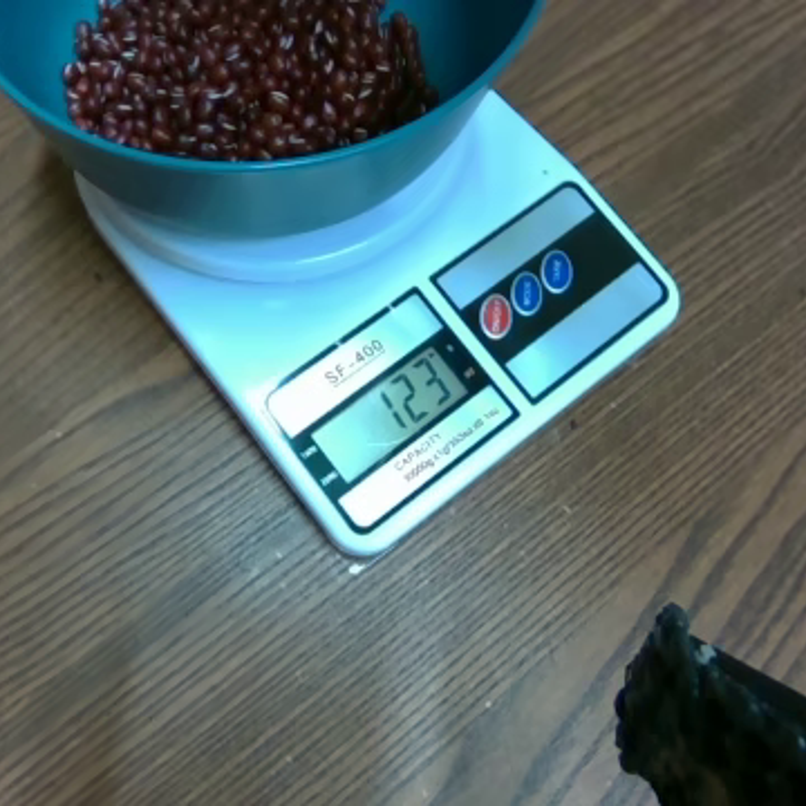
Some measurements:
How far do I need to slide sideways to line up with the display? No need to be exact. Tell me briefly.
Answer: Roughly 3 centimetres right for the display.
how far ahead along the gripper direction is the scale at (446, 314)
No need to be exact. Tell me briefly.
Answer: It's 16 centimetres.
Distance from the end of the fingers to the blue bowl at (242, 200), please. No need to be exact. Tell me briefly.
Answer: The blue bowl is 13 centimetres away.
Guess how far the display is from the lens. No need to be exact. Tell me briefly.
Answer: About 24 centimetres from the camera.
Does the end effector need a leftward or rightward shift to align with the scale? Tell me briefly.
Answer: The scale? right.
